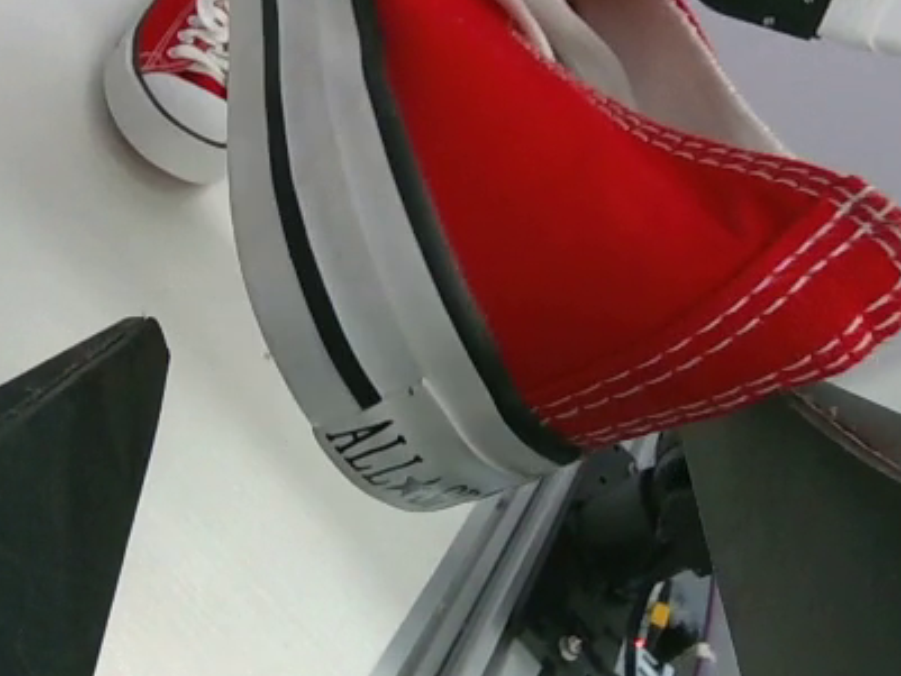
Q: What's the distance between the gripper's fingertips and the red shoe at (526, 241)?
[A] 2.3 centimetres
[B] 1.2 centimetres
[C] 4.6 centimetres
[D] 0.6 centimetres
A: [C]
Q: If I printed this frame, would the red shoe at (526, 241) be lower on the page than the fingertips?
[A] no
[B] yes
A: [A]
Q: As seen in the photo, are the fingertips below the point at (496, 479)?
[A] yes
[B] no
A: [B]
